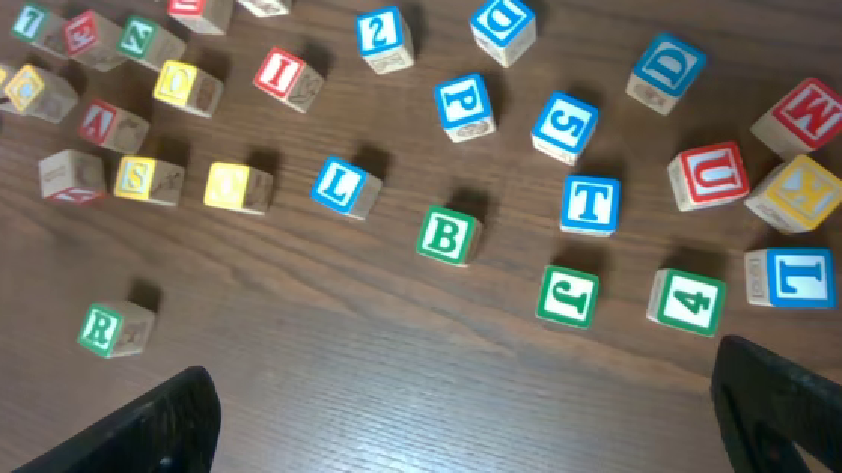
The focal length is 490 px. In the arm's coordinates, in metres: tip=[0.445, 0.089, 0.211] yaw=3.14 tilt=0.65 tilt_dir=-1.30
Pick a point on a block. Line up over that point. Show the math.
Block: at (800, 193)
Going straight down, the gripper lands at: (519, 337)
Gap right in the picture ~ 0.151 m
Gap up in the picture ~ 0.076 m
Picture right, in the arm's axes = (cos(yaw), sin(yaw)) = (cos(3.14), sin(3.14)) = (-1.000, 0.002)
Picture up, in the arm's axes = (-sin(yaw), cos(yaw)) = (-0.002, -1.000)
Move = gap right * picture right + gap up * picture up = 0.151 * (-1.000, 0.002) + 0.076 * (-0.002, -1.000) = (-0.151, -0.076) m
Goal = tip + move = (0.445, 0.089) + (-0.151, -0.076) = (0.294, 0.013) m
Distance to move = sqrt((-0.151)**2 + (-0.076)**2) = 0.169 m
Lined up to begin with (within 0.02 m)? 0.169 >= 0.02, so no
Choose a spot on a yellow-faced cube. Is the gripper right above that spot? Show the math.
Yellow-faced cube: at (240, 186)
Going straight down, the gripper lands at: (519, 337)
Gap right in the picture ~ -0.180 m
Gap up in the picture ~ 0.097 m
Picture right, in the arm's axes = (cos(yaw), sin(yaw)) = (cos(3.14), sin(3.14)) = (-1.000, 0.002)
Picture up, in the arm's axes = (-sin(yaw), cos(yaw)) = (-0.002, -1.000)
Move = gap right * picture right + gap up * picture up = -0.180 * (-1.000, 0.002) + 0.097 * (-0.002, -1.000) = (0.180, -0.097) m
Goal = tip + move = (0.445, 0.089) + (0.180, -0.097) = (0.625, -0.008) m
Distance to move = sqrt(0.180**2 + (-0.097)**2) = 0.204 m
Lined up (within 0.02 m)? 0.204 >= 0.02, so no
